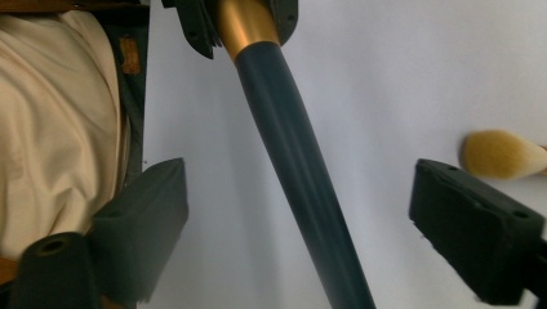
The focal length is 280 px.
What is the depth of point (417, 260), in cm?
17.0
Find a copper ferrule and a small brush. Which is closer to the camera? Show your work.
Copper ferrule: at (245, 25), depth ≈ 9.4 cm
Small brush: at (502, 156), depth ≈ 15.3 cm
Comparison: 9.4 < 15.3
Closer: copper ferrule
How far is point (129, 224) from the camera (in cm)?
6.1
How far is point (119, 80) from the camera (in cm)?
30.2
